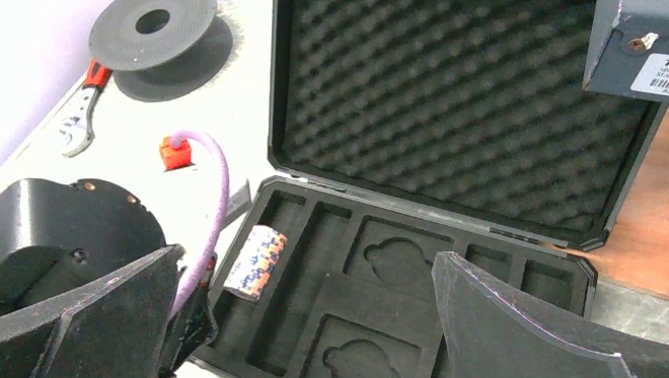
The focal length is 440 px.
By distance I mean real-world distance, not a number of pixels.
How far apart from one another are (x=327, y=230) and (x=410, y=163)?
0.357 ft

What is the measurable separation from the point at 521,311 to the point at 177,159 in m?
0.247

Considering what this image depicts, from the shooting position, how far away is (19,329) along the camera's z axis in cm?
7.6

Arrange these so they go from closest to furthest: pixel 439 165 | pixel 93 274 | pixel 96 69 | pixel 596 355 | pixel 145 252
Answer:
pixel 596 355, pixel 93 274, pixel 145 252, pixel 439 165, pixel 96 69

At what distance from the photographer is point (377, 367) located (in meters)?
0.384

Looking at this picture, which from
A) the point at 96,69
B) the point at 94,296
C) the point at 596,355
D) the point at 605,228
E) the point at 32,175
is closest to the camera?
the point at 596,355

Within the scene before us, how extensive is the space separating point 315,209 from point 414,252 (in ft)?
0.359

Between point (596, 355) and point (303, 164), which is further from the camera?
point (303, 164)

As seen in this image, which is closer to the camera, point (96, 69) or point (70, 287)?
point (70, 287)

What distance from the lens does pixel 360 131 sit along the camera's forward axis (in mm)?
452

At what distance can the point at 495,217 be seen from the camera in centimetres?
42.3

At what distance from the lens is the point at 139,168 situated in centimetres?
59.0

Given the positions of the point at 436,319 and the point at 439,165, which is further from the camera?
the point at 439,165

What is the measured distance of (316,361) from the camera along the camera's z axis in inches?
15.17

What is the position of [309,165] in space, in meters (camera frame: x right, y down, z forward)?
(-0.028, -0.025, 0.486)

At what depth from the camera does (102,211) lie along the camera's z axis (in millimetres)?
193

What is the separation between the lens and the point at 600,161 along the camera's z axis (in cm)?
37.8

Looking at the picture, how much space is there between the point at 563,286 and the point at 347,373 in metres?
0.208

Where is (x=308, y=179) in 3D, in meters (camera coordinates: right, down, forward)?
(-0.028, -0.010, 0.479)

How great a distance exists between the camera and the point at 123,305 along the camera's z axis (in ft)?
0.349

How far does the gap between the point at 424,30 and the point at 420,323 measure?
0.256 m

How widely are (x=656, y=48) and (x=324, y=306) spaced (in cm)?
30.7

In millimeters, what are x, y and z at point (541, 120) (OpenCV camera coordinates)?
(178, -59, 384)
